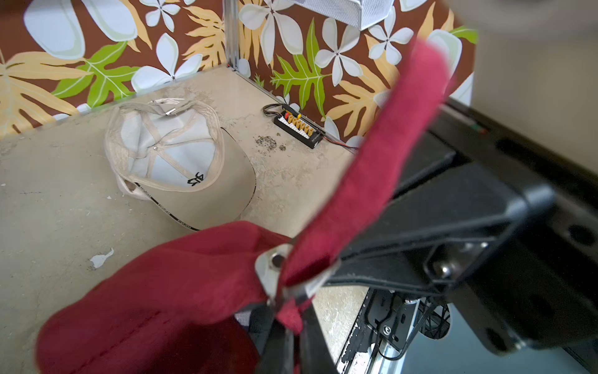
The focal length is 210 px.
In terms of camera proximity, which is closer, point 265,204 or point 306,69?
point 265,204

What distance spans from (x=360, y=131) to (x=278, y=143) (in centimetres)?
25.8

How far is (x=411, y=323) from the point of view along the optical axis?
1.203 ft

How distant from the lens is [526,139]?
79 millimetres

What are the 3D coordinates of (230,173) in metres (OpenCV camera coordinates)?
(-0.129, -0.018, 0.404)

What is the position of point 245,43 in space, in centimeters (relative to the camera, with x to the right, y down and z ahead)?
(-17.5, -45.4, 72.1)

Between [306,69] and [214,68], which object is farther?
[214,68]

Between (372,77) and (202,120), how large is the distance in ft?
1.372

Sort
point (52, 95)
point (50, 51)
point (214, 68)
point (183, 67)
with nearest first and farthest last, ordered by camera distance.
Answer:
point (50, 51) → point (52, 95) → point (183, 67) → point (214, 68)

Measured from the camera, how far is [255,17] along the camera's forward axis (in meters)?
0.641

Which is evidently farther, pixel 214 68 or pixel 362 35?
pixel 214 68

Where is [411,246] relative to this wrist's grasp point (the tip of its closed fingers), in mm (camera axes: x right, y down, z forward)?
(39, -31, -24)

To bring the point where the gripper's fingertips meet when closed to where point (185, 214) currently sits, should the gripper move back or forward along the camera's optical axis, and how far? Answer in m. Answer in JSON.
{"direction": "forward", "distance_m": 0.238}

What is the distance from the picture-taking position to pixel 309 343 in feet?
0.213

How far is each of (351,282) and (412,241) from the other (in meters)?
0.035

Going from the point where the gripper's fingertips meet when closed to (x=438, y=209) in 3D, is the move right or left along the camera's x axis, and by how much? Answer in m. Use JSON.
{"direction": "right", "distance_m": 0.047}

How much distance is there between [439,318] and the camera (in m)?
0.386

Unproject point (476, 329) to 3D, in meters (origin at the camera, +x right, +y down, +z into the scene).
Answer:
(0.080, 0.061, 0.093)

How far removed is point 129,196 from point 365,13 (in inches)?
20.66

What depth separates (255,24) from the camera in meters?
0.654

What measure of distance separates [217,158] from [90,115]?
34.4 cm

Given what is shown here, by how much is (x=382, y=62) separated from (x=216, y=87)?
0.476 metres

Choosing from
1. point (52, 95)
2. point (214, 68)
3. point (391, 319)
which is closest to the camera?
point (391, 319)

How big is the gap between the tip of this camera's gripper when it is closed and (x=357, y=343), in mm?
327

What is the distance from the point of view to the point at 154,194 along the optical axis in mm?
321

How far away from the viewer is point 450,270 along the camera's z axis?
0.288 ft

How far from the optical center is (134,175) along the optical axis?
325 millimetres
